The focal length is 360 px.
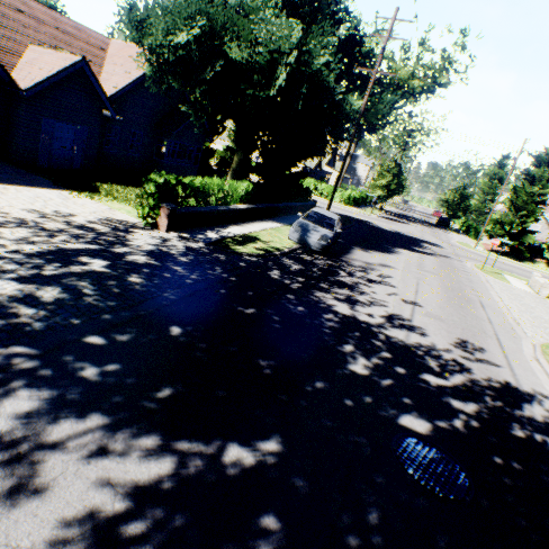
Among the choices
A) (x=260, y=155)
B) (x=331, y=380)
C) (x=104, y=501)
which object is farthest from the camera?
(x=260, y=155)

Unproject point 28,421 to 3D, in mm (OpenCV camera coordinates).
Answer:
(-2838, 1683, 4087)

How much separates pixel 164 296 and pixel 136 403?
11.0 feet

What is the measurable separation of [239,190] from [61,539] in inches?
628

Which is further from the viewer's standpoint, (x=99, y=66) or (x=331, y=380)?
(x=99, y=66)

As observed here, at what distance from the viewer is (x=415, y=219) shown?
5817cm

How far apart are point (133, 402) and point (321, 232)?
40.7 ft

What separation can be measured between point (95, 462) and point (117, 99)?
21.5 meters

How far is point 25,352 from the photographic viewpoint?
5022 millimetres

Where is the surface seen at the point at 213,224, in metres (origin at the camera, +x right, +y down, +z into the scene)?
(-2.66, -2.18, 15.23)

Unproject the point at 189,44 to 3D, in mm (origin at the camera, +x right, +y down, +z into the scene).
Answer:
(-3689, -9972, 14774)

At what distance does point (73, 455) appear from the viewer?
3.91 meters

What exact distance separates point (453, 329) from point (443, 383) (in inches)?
172

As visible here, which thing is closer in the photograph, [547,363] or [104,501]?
[104,501]

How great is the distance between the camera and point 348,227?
2702cm

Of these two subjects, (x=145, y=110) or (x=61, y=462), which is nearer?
(x=61, y=462)

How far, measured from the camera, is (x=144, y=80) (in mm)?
21133

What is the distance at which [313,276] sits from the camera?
12.8 m

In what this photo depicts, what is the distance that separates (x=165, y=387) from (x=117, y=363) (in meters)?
0.85

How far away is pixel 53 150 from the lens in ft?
54.2

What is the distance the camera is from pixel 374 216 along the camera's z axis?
4232cm

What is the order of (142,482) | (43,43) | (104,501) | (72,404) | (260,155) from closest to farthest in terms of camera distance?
(104,501) < (142,482) < (72,404) < (43,43) < (260,155)

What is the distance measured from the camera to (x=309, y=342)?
26.5 ft
